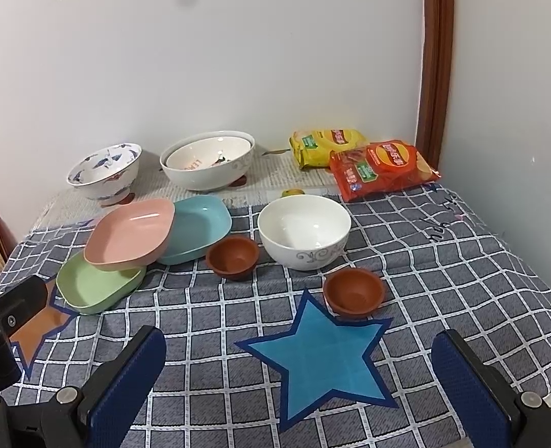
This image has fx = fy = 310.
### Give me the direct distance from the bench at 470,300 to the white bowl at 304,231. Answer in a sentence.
From the bench at 470,300 to the white bowl at 304,231 it is 25.2 centimeters.

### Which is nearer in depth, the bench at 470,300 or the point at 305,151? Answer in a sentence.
Between the bench at 470,300 and the point at 305,151, the one more in the foreground is the bench at 470,300.

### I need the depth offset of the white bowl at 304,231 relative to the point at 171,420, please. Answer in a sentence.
Behind the point at 171,420, at a greater camera distance, sits the white bowl at 304,231, by 19.4 centimeters.

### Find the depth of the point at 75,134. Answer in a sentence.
The point at 75,134 sits 64.1 centimeters from the camera.

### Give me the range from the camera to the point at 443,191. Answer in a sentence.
The point at 443,191 has a depth from the camera of 54.1 centimeters.

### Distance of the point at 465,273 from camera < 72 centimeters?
yes

